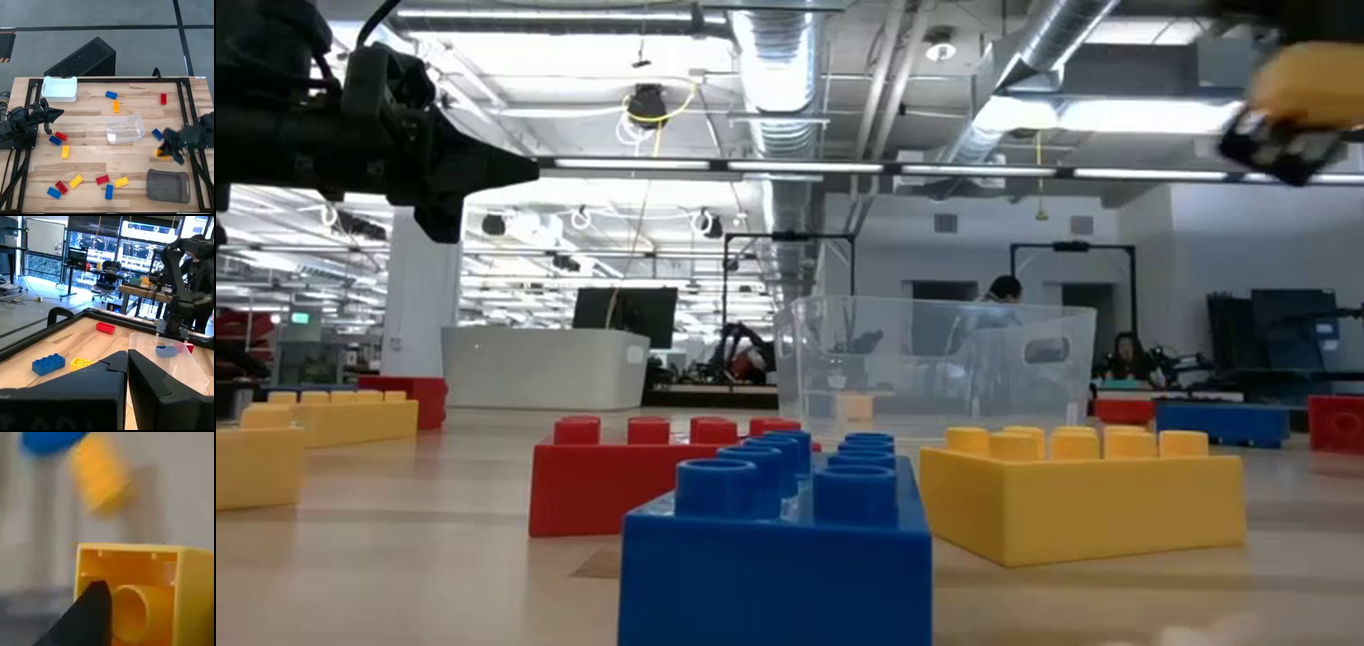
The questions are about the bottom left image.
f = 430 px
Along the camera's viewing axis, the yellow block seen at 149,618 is 3.5 in out.
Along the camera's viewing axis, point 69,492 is 14.1 in out.
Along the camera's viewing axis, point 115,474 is 12.3 in out.
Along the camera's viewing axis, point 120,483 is 12.2 in out.
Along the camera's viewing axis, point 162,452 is 12.6 in out.
